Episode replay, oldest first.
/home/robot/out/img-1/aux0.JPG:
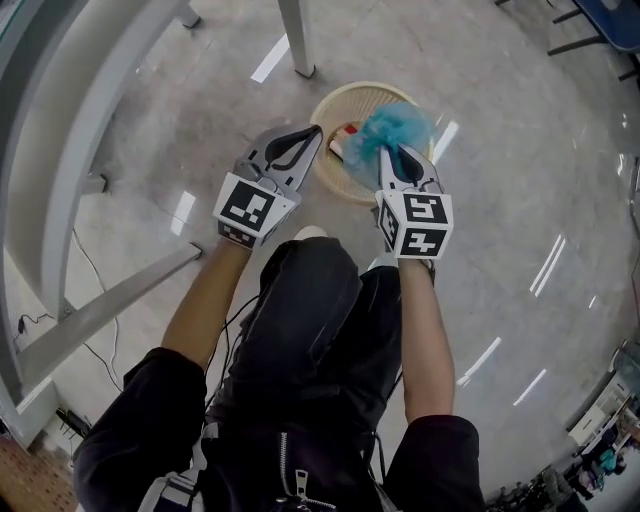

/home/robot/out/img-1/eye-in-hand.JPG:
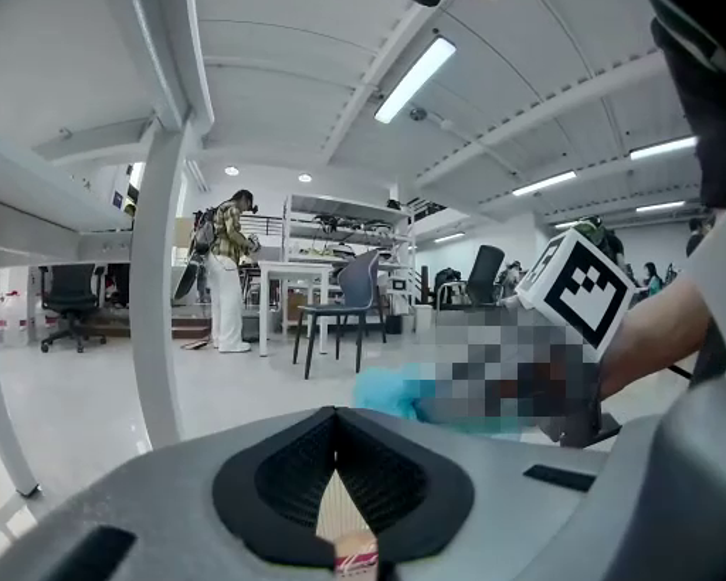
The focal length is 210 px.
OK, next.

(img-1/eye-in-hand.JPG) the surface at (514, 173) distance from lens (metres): 3.5
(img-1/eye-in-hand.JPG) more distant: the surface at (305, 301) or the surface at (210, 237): surface at (305, 301)
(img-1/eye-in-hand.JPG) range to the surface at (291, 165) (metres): 3.1
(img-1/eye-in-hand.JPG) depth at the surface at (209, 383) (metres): 0.9
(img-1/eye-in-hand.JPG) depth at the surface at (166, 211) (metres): 0.2
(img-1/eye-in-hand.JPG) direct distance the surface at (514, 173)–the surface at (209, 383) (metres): 5.4
